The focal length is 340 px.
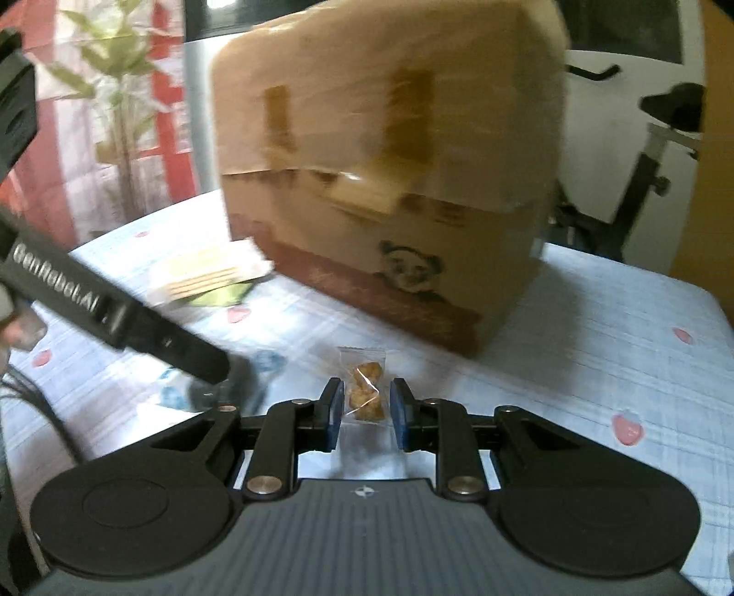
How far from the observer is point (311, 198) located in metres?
0.234

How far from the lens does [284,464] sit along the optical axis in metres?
0.064

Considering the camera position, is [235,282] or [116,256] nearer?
[235,282]

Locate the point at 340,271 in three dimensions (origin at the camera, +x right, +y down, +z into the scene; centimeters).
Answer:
(-1.8, -2.5, 24.9)

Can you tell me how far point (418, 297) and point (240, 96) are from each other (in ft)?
0.710

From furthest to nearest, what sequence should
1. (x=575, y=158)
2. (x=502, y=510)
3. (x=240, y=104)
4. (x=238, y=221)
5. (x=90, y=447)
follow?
(x=575, y=158)
(x=238, y=221)
(x=240, y=104)
(x=90, y=447)
(x=502, y=510)

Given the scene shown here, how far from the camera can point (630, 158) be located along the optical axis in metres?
0.798

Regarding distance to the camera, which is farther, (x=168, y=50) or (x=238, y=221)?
(x=168, y=50)

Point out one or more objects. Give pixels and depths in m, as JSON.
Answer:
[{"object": "small brown-nugget packet", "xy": [364, 387], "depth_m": 0.136}]

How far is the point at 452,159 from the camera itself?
15.9cm

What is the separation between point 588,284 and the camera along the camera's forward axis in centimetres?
29.5

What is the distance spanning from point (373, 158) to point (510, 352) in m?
0.153

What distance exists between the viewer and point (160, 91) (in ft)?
2.020

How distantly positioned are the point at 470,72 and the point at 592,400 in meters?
0.198

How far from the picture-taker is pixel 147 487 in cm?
4.8

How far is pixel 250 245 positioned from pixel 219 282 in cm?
5.0

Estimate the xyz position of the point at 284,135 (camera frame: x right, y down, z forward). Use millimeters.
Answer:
(-58, -122, 220)

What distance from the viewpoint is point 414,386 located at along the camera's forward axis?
19.3cm
